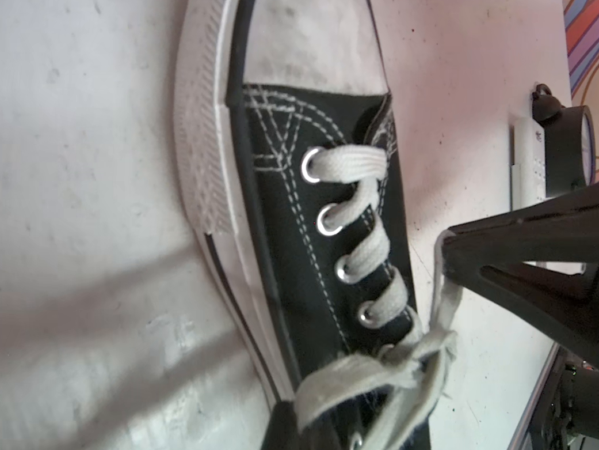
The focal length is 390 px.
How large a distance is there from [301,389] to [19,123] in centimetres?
8.7

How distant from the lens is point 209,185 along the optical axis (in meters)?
0.102

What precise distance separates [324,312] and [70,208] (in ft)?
0.238

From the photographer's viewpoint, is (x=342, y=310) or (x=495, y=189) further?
(x=495, y=189)

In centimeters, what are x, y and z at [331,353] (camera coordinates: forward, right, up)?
(12.0, 1.0, -3.7)

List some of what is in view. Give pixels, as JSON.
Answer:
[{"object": "white lace", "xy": [348, 382]}]

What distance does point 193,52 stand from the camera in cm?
9.7

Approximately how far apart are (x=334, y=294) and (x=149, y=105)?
0.240 feet

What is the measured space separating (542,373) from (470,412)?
0.579 feet

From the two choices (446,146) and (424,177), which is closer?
(424,177)

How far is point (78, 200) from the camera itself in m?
0.091

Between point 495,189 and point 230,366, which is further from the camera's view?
point 495,189

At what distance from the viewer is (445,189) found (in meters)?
0.238

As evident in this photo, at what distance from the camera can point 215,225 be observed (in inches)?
4.18

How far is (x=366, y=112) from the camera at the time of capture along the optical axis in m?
0.123

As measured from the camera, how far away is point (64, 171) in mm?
88

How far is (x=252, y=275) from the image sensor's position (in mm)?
106

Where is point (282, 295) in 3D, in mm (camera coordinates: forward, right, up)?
(108, -5, -18)
